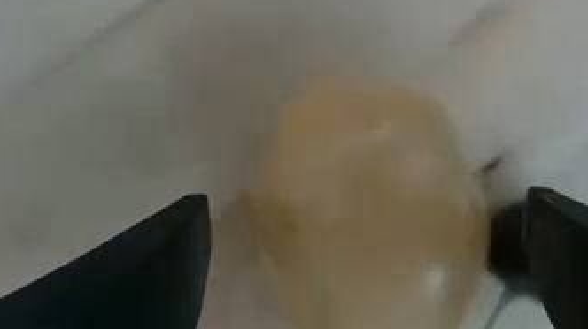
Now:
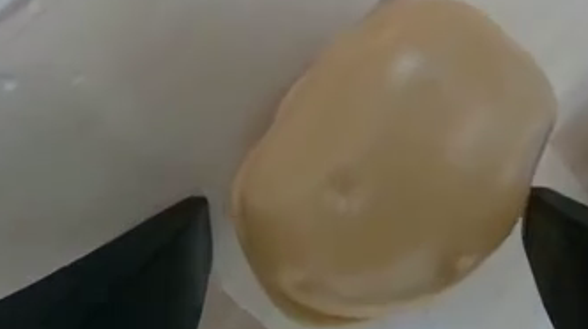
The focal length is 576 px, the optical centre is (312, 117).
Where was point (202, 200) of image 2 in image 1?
on the gripper
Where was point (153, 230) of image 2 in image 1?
on the gripper
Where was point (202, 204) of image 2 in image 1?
on the gripper
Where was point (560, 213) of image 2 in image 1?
on the gripper
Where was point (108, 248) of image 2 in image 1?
on the gripper
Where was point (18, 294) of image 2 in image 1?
on the gripper
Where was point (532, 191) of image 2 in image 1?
on the gripper
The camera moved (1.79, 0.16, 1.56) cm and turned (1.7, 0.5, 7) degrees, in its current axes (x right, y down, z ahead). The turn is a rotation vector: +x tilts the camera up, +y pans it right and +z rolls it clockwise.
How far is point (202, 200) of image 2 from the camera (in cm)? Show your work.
Match in image 1: it moves with the camera, so can't triangulate
Depth ≈ 10.2 cm
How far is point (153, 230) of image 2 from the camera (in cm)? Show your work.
Match in image 1: it moves with the camera, so can't triangulate
Depth ≈ 8.8 cm
